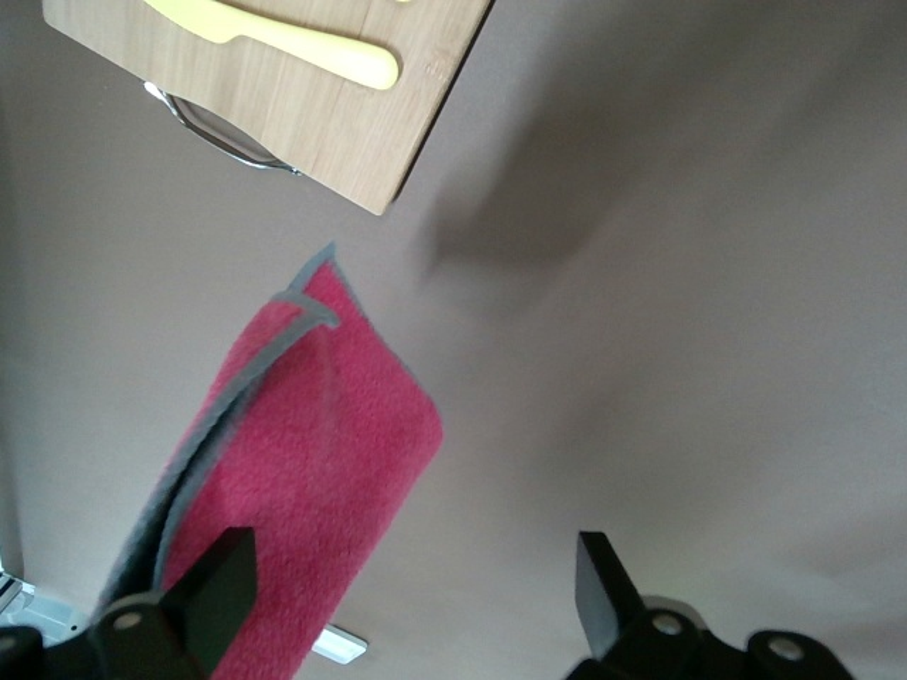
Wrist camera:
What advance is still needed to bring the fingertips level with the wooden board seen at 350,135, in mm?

Approximately 196 mm.

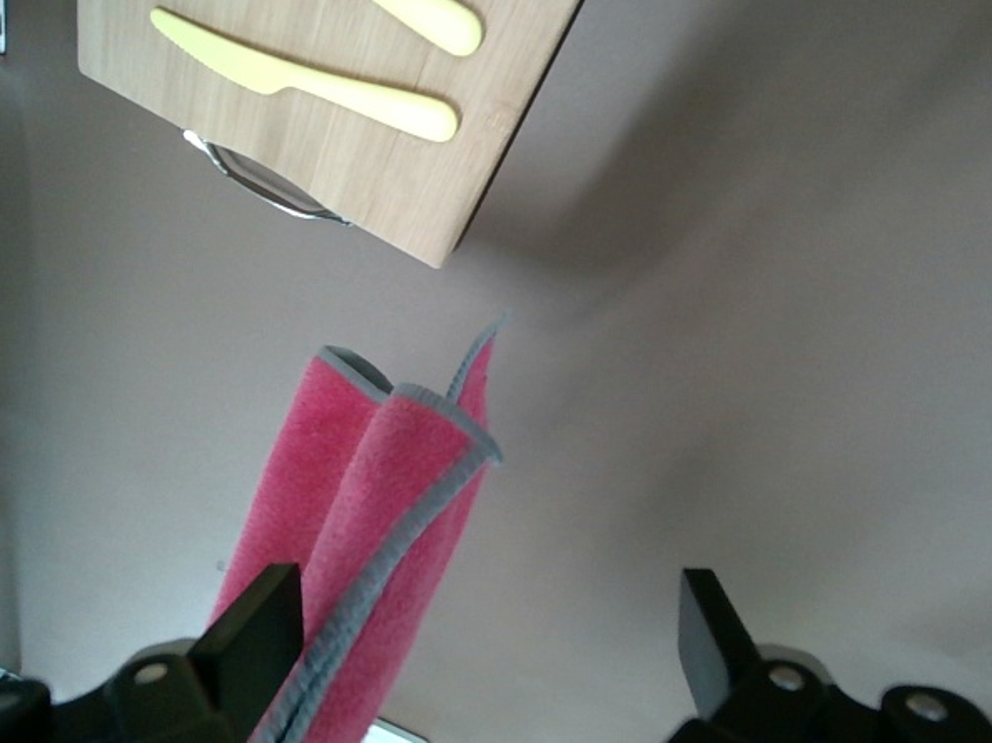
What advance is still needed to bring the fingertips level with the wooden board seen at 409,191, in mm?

Approximately 226 mm.

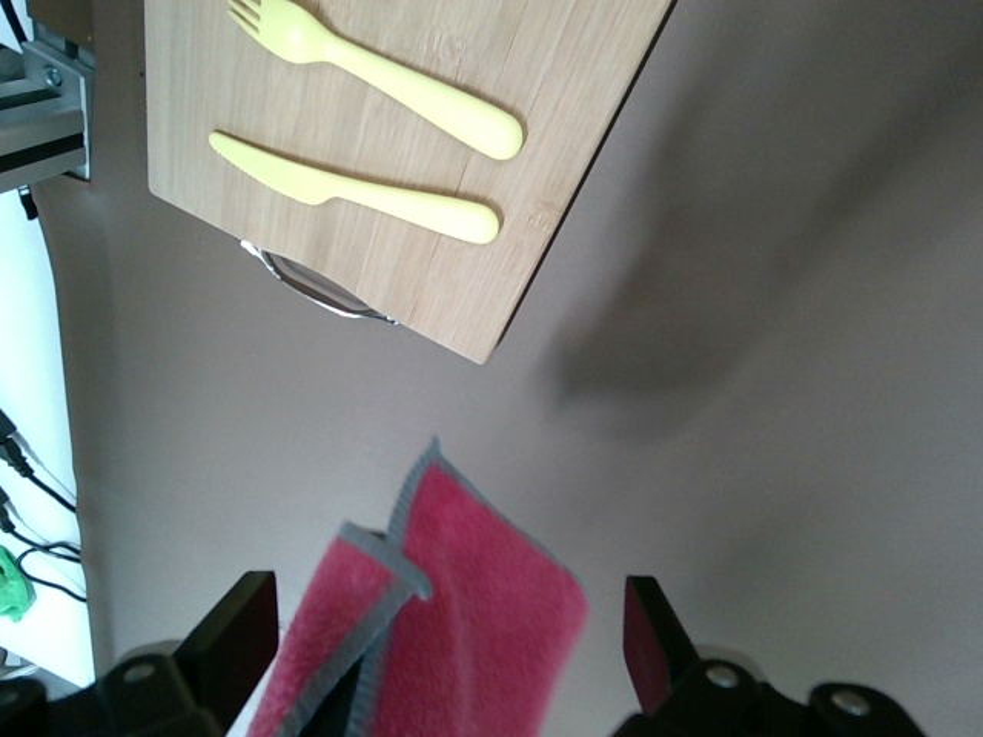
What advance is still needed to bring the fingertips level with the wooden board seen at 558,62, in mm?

Approximately 120 mm.

